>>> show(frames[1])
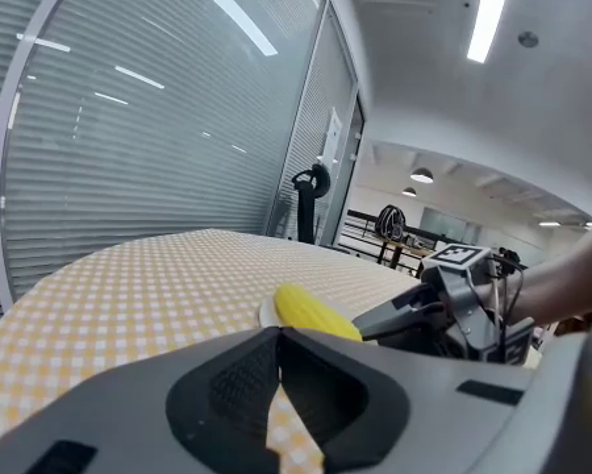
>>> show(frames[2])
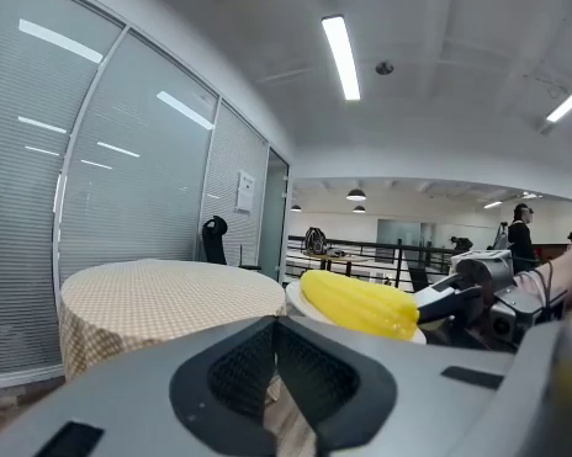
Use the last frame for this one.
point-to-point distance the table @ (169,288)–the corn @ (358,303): 74.8 cm
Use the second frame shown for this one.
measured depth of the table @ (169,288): 65.2 cm
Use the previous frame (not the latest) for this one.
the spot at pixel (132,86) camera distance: 31.5 cm
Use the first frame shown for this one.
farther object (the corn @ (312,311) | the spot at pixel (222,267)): The spot at pixel (222,267)
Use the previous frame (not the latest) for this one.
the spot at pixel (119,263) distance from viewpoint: 25.9 cm
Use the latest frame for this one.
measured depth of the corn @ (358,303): 16.1 cm
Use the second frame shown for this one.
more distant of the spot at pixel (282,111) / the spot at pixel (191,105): The spot at pixel (282,111)
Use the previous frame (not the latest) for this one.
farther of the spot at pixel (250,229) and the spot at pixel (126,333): The spot at pixel (250,229)
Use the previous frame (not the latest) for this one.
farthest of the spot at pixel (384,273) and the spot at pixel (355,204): The spot at pixel (355,204)
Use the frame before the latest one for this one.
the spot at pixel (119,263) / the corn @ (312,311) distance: 32.0 cm
